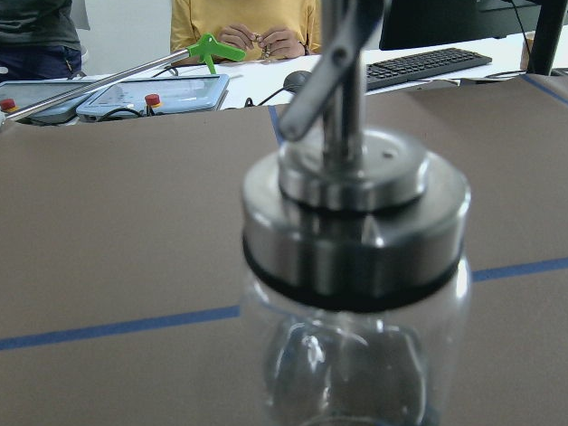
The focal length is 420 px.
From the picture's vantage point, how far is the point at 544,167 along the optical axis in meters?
0.428

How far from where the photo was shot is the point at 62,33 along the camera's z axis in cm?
144.2

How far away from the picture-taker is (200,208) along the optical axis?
397mm

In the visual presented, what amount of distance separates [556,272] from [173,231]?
11.97 inches

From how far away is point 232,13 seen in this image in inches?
51.75

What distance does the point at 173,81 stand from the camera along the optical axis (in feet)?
3.288

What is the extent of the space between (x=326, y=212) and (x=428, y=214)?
3.7cm

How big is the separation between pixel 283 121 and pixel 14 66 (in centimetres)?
160.7

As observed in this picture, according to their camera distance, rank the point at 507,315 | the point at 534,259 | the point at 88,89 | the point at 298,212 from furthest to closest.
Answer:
the point at 88,89
the point at 534,259
the point at 507,315
the point at 298,212

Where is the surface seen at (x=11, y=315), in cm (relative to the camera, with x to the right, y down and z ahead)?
(-19.3, 7.2, 29.4)

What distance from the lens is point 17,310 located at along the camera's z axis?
11.68 inches

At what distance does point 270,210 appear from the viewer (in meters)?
0.152

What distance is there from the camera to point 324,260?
0.139 metres

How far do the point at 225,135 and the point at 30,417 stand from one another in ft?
1.253

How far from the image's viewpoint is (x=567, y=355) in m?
0.245

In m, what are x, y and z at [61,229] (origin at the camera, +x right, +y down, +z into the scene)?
(-0.202, 0.015, 0.379)

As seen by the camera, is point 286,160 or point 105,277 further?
point 105,277

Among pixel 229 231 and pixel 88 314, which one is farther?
pixel 229 231

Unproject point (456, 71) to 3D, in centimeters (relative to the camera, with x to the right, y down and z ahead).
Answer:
(43.3, -35.7, 104.7)

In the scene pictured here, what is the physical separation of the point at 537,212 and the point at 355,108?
0.304 m

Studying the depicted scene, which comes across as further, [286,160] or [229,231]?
[229,231]

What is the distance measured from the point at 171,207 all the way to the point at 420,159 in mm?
287

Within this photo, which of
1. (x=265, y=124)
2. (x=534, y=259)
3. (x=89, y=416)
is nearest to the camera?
(x=89, y=416)
